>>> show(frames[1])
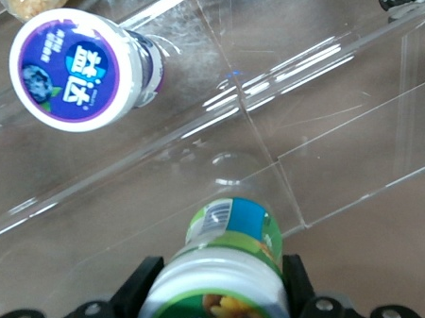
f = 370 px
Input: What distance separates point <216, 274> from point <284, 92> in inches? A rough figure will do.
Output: 9 inches
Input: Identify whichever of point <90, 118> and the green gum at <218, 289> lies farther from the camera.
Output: point <90, 118>
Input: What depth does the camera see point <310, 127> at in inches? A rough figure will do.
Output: 13 inches
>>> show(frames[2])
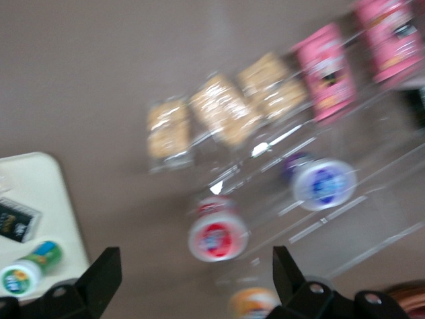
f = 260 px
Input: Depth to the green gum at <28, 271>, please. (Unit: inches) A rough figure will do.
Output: 16 inches
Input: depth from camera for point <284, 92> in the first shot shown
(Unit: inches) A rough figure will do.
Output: 13 inches
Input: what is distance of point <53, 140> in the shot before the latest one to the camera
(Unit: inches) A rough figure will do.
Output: 14 inches
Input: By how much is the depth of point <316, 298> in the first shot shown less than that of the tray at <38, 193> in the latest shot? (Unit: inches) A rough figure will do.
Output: 14 inches
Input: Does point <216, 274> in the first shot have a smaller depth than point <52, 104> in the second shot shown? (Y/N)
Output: Y
